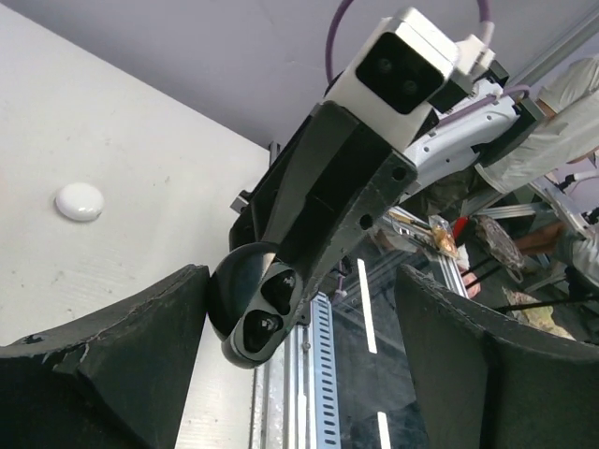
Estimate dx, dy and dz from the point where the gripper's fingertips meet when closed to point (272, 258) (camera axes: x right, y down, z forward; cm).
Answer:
(-1.2, -0.5, 1.1)

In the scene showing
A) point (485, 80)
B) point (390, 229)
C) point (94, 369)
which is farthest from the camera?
point (390, 229)

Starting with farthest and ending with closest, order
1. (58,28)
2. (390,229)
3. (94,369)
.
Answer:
1. (390,229)
2. (58,28)
3. (94,369)

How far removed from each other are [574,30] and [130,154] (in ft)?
2.505

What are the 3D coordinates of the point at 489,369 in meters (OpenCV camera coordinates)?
(0.037, 0.028, 0.071)

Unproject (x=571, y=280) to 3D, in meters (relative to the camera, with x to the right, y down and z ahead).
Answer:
(2.044, 0.391, 2.731)

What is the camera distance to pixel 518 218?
3087 mm

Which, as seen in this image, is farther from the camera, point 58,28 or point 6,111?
point 58,28

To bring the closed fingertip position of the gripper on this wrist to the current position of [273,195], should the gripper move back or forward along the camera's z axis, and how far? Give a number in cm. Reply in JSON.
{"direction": "forward", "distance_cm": 7.0}

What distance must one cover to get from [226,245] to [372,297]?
300 mm

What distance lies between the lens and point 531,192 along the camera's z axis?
118.00 inches

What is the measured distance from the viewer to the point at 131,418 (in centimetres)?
8.5

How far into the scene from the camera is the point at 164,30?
61.4 cm

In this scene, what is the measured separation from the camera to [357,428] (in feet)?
1.621

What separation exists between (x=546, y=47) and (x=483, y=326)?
0.791m

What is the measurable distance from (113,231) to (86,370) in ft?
1.365

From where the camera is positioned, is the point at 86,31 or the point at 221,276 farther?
the point at 86,31

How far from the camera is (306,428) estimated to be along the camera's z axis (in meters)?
0.449

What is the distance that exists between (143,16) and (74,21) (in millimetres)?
115

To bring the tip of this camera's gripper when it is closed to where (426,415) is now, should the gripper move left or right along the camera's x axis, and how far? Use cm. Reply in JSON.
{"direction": "right", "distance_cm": 3.8}

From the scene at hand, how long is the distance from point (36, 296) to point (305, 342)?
1.077ft

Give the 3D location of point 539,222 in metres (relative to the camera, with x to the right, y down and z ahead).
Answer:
(1.960, -0.050, 2.971)

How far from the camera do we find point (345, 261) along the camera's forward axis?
2.280 feet

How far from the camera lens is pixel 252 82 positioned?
0.686 meters

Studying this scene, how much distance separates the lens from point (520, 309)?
9.467 ft

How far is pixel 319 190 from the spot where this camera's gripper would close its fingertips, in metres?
0.086

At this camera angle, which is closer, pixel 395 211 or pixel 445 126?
pixel 445 126
